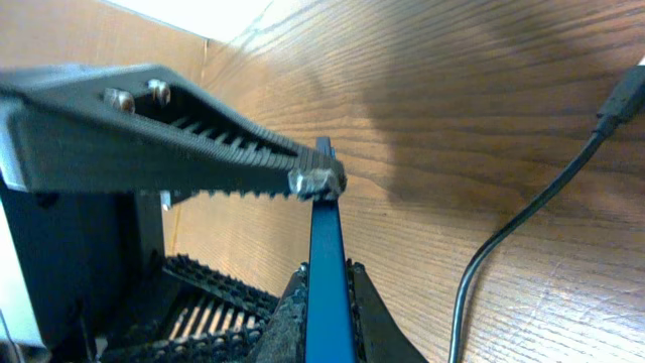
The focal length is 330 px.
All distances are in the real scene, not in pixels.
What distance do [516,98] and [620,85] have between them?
4.4cm

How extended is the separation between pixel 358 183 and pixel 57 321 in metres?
0.204

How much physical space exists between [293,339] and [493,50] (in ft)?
0.626

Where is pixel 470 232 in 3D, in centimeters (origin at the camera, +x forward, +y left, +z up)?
(17.9, -8.3, -2.9)

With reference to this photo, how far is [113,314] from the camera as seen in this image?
12.3 cm

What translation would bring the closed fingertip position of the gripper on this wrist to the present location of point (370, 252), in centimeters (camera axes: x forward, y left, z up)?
(14.5, -3.7, -1.8)

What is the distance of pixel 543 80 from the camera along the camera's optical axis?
160 mm

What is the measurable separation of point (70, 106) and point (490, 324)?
18.9 centimetres

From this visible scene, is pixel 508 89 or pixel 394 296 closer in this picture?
pixel 508 89

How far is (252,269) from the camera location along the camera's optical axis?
400 millimetres

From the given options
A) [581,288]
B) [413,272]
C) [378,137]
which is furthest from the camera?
[378,137]

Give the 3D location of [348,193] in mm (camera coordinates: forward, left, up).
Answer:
(271, -24, -11)

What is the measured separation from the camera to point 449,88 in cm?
20.5

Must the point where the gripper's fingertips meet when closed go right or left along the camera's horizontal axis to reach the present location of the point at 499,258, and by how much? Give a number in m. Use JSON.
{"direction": "right", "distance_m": 0.091}

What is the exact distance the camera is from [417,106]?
22.3cm

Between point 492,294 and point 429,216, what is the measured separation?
0.055 metres

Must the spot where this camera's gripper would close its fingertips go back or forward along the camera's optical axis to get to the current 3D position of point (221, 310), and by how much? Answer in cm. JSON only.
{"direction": "forward", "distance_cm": 4.5}

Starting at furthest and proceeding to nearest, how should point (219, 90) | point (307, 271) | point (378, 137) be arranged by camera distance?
point (219, 90) → point (378, 137) → point (307, 271)

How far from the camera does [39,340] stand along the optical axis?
0.086m

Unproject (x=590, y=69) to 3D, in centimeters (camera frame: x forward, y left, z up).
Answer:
(14.5, -12.1, 5.0)

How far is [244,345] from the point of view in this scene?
0.115m

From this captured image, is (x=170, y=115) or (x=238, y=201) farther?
(x=238, y=201)

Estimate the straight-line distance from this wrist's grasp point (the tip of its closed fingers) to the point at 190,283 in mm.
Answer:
72

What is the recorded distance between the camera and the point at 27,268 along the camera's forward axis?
0.257 ft

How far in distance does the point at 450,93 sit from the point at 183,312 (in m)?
0.190

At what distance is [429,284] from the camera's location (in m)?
0.195

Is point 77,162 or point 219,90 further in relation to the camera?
point 219,90
